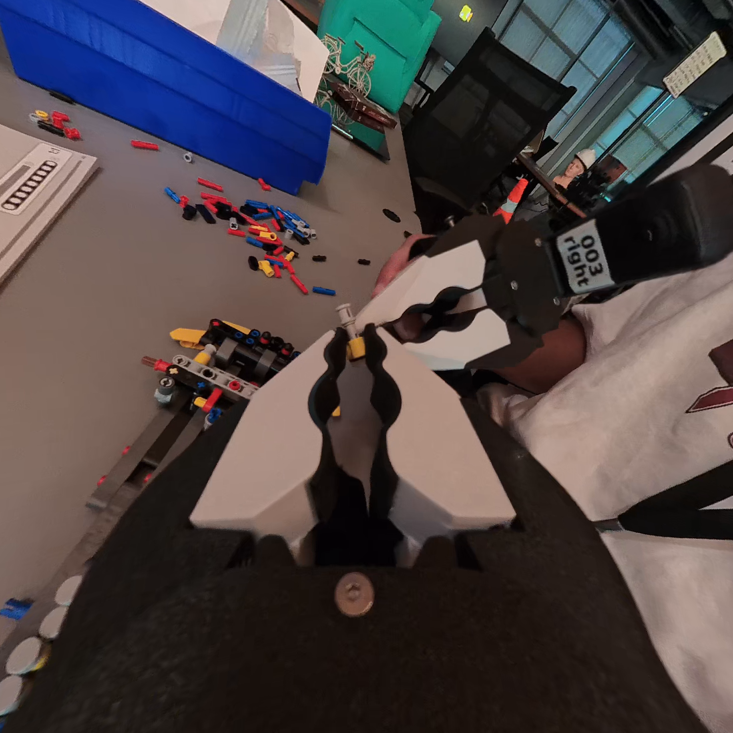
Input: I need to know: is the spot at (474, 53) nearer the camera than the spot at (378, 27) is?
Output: no
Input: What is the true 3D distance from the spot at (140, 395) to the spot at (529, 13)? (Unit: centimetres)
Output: approximately 778.8 centimetres
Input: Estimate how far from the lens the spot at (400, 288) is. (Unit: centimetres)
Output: approximately 16.4 centimetres
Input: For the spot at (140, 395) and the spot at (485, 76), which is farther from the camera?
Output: the spot at (485, 76)
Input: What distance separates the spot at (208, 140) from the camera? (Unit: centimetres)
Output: approximately 35.1 centimetres
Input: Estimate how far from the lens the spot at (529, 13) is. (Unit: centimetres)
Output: approximately 508.2 centimetres
